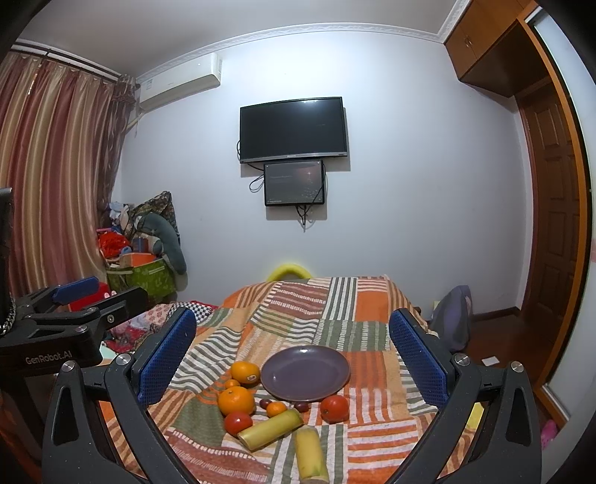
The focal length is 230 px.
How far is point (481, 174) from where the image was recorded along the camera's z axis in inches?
48.98

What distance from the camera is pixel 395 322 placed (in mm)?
107

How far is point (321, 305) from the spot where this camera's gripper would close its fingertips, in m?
0.66

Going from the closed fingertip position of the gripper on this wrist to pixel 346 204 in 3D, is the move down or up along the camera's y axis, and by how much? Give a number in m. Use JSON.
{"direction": "up", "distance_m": 0.319}

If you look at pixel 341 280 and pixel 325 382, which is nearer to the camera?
pixel 325 382

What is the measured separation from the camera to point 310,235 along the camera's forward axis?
1.55 m

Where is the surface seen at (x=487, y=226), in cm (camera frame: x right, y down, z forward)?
(152.1, -15.5, 129.9)

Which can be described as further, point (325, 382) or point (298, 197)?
point (298, 197)

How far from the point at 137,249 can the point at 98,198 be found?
720 millimetres

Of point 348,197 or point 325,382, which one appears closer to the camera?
point 325,382

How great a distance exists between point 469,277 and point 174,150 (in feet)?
8.51

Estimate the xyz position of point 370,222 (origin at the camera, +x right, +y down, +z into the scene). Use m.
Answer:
(0.530, -0.163, 1.469)

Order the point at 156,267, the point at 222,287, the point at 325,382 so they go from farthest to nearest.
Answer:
1. the point at 222,287
2. the point at 156,267
3. the point at 325,382

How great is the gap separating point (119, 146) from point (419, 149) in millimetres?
2606

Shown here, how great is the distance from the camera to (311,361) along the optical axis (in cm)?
48.8

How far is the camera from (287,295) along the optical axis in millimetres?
792

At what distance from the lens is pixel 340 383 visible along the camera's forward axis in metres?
0.40

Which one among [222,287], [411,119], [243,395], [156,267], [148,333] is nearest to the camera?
[243,395]

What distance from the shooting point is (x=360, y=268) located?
60.20 inches

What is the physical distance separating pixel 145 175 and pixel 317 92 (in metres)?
1.61

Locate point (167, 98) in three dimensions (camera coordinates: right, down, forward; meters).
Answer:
(-1.124, -1.343, 1.543)

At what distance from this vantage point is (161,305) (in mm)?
1120

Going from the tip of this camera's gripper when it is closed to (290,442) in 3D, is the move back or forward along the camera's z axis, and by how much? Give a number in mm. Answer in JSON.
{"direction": "forward", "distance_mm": 135}

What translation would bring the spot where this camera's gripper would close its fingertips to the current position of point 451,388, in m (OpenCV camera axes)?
(0.059, 0.016, -0.072)

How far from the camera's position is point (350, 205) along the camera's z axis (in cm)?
147.6

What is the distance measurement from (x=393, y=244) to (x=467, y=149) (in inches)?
38.89

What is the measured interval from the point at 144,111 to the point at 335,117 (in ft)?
5.99
